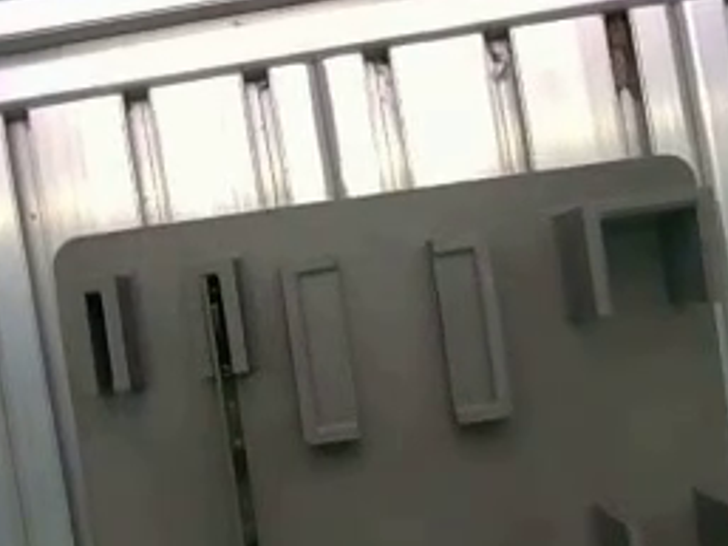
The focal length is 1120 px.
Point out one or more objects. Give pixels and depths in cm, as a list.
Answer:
- grey tray (420, 519): 35.5 cm

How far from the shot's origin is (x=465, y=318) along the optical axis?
349 millimetres

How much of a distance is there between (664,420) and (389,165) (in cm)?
12.0

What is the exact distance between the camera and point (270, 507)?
1.162ft

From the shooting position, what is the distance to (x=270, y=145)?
36.9cm

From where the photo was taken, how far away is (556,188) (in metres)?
0.360

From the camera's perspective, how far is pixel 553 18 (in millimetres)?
370

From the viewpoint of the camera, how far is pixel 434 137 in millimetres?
367

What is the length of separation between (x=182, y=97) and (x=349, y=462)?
0.426ft

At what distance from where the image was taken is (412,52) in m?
0.368

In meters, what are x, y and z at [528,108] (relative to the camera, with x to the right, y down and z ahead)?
(0.053, -0.053, 0.367)

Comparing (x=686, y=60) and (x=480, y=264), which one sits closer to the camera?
(x=480, y=264)

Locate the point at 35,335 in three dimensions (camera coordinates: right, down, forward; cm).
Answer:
(-10.7, 2.0, 36.3)

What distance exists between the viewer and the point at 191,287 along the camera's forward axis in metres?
0.353

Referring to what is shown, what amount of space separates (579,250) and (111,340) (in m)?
0.142

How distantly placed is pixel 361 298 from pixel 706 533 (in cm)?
13.0
